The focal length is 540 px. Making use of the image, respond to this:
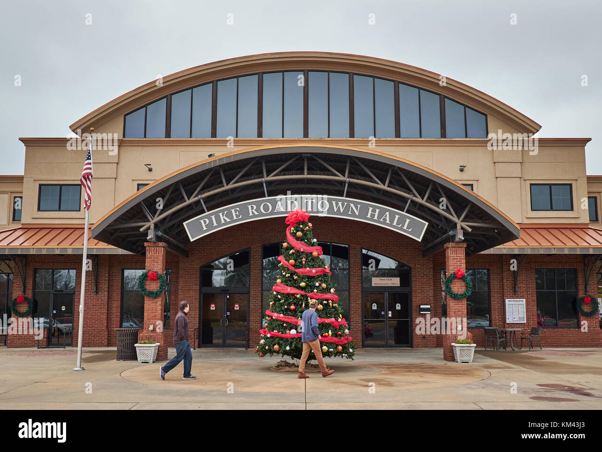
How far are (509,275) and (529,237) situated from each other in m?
1.87

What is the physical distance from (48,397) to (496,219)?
12808 millimetres

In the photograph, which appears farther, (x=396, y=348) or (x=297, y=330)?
(x=396, y=348)

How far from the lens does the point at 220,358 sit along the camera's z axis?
17957mm

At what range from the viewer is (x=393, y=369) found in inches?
586

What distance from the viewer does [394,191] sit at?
1661cm

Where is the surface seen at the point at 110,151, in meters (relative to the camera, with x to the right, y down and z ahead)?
(-8.18, -3.20, 23.26)

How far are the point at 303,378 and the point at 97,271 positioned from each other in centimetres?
1290

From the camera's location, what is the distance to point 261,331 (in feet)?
47.7

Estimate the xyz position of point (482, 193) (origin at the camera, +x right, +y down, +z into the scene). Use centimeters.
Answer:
(769, -137, 2291)

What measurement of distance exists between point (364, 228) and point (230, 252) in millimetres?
5574

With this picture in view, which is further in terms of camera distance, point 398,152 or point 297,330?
point 398,152

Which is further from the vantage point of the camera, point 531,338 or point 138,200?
point 531,338

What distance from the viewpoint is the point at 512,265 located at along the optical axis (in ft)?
73.2

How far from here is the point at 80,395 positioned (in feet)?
33.8

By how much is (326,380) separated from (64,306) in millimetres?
14558

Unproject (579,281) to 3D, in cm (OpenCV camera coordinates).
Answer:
(1153, 228, 2241)

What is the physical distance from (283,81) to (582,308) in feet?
51.3

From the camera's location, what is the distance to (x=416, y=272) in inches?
866

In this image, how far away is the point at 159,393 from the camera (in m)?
10.5
